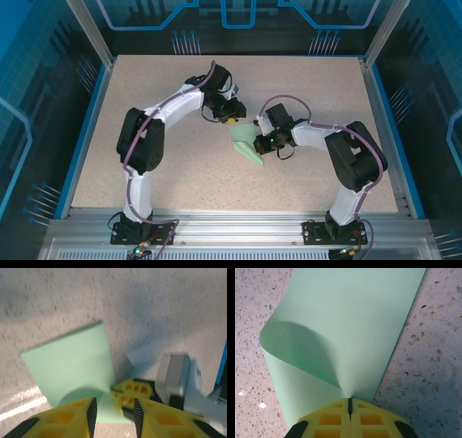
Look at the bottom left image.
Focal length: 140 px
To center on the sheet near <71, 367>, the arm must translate left.
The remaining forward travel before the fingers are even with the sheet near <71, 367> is 7 cm.
